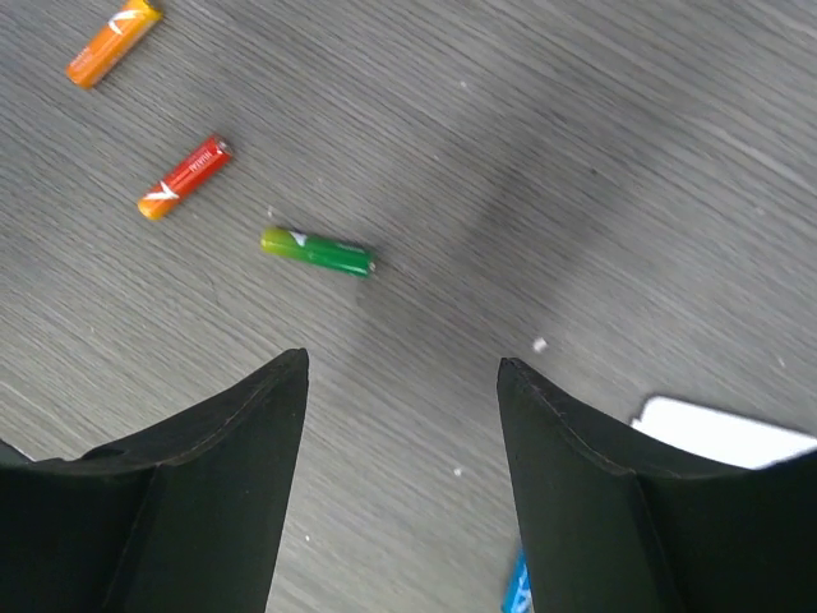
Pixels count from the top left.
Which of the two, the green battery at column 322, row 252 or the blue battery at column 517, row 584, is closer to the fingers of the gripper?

The green battery.

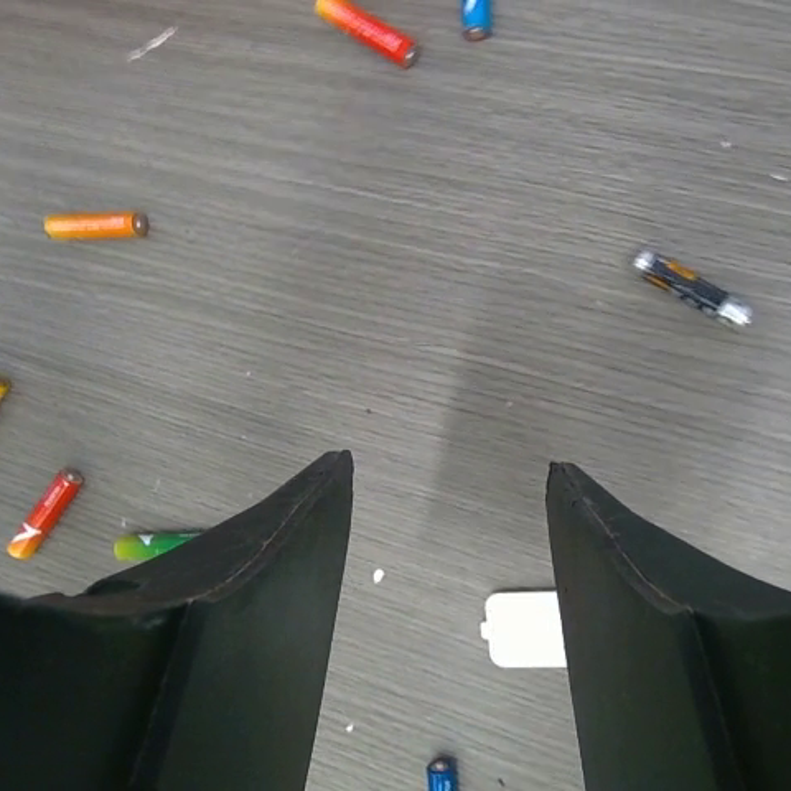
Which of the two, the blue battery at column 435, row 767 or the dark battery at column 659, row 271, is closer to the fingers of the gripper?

The dark battery.

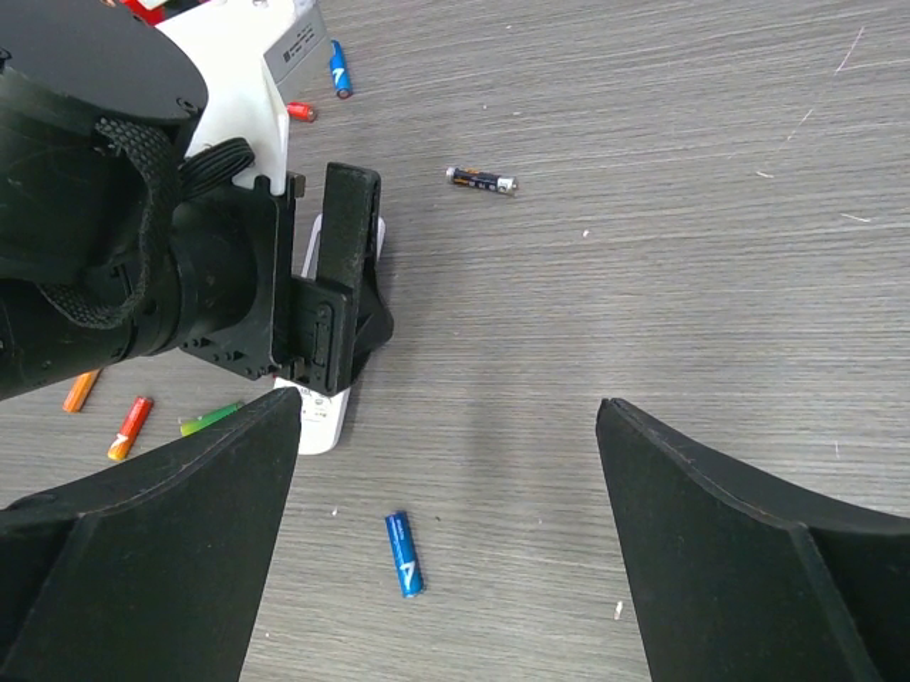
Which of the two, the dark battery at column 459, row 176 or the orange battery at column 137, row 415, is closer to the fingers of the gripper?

The dark battery.

